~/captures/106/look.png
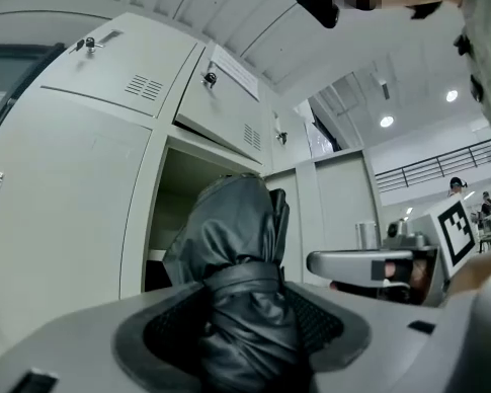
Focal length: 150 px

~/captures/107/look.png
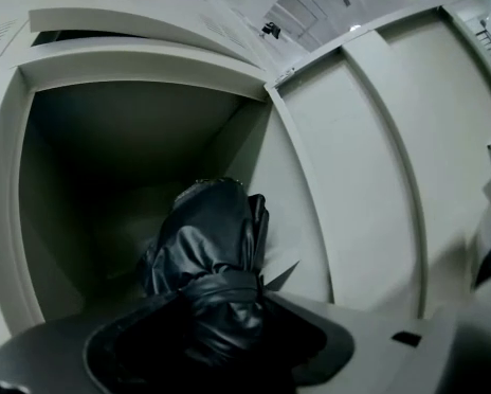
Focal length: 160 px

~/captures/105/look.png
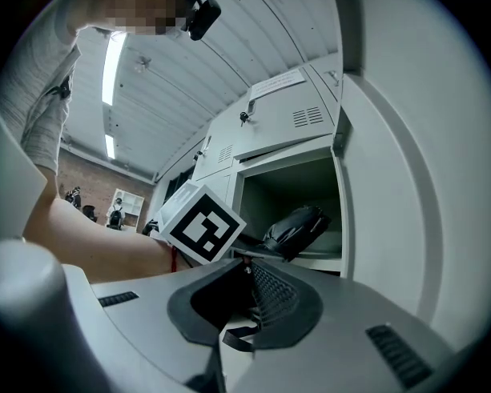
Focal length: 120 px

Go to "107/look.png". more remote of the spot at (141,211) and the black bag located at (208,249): The spot at (141,211).
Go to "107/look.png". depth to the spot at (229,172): 11.8 inches.
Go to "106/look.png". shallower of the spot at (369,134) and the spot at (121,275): The spot at (121,275).
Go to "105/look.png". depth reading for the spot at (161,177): 137.2 inches.
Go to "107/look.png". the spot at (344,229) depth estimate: 6.5 inches.
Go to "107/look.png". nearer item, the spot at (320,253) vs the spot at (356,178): The spot at (356,178).
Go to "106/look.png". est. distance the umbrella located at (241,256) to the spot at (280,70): 75.0 inches.
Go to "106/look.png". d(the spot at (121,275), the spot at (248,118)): 18.1 inches.
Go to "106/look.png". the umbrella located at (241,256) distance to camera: 4.2 inches.
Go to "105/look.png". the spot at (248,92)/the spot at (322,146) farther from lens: The spot at (248,92).
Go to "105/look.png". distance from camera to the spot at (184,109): 61.7 inches.
